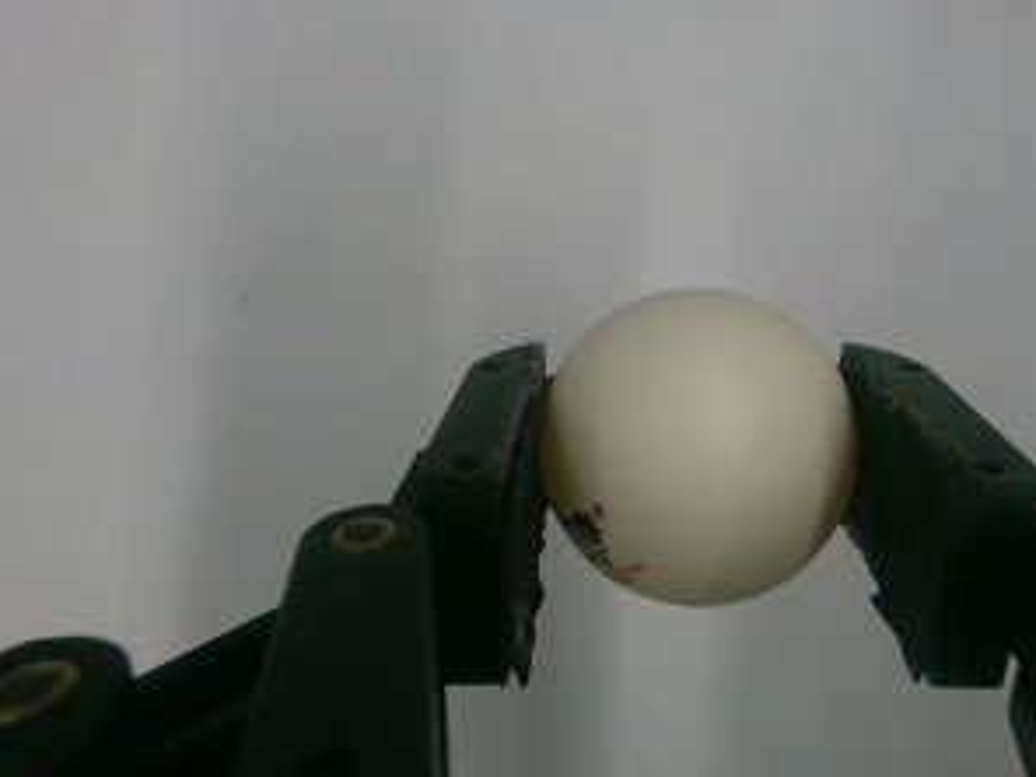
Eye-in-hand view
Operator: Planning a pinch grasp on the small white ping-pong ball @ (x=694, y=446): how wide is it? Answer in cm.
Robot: 3.4
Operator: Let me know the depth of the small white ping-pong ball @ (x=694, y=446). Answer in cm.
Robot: 7.2
